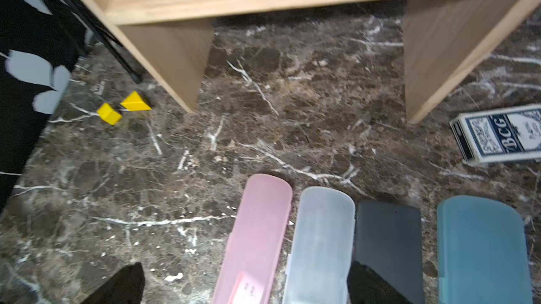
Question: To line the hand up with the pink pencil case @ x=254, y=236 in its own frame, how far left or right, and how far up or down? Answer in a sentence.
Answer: Move 15 mm right and 157 mm down.

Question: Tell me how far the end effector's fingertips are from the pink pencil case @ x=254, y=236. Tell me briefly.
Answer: Approximately 230 mm.

